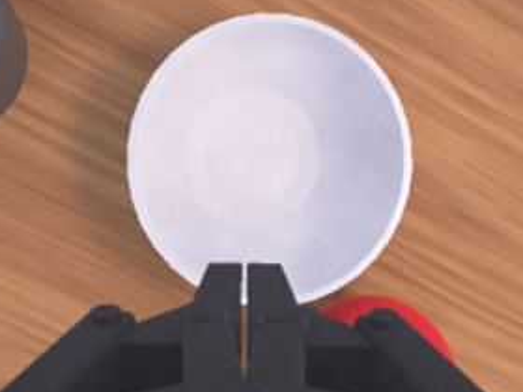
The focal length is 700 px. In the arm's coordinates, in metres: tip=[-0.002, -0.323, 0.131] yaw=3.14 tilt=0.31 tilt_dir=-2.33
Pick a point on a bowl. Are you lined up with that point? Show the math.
Bowl: pixel (269, 154)
Spot straight below the gripper: (164, 227)
Offset right in the image: about 0.050 m
Offset up in the image: about 0.029 m
Image right, in the arm's axes = (cos(yaw), sin(yaw)) = (cos(3.14), sin(3.14)) = (-1.000, 0.002)
Image up, in the arm's axes = (-sin(yaw), cos(yaw)) = (-0.002, -1.000)
Move = offset right * image right + offset up * image up = 0.050 * (-1.000, 0.002) + 0.029 * (-0.002, -1.000) = (-0.050, -0.029) m
New position = tip + move = (-0.002, -0.323) + (-0.050, -0.029) = (-0.052, -0.352) m
Distance to move = sqrt((-0.050)^2 + (-0.029)^2) = 0.058 m
Lined up (within 0.02 m)? 0.058 >= 0.02, so no
